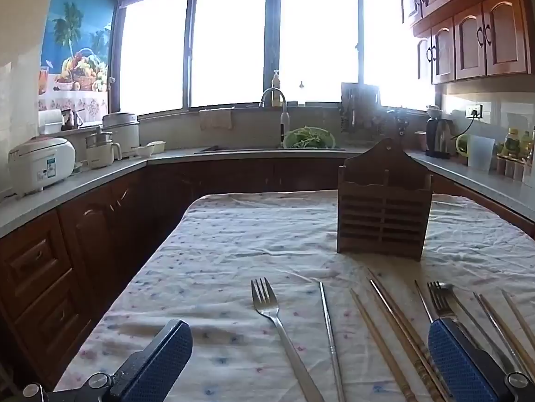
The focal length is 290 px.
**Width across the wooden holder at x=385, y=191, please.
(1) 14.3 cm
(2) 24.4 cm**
(1) 14.3 cm

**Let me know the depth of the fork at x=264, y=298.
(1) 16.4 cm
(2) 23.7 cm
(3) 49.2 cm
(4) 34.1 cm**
(4) 34.1 cm

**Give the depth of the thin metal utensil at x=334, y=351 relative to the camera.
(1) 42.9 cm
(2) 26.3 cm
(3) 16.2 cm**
(2) 26.3 cm

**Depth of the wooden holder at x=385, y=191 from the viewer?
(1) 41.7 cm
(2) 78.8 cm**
(1) 41.7 cm

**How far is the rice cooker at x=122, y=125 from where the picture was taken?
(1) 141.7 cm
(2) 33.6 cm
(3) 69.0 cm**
(1) 141.7 cm

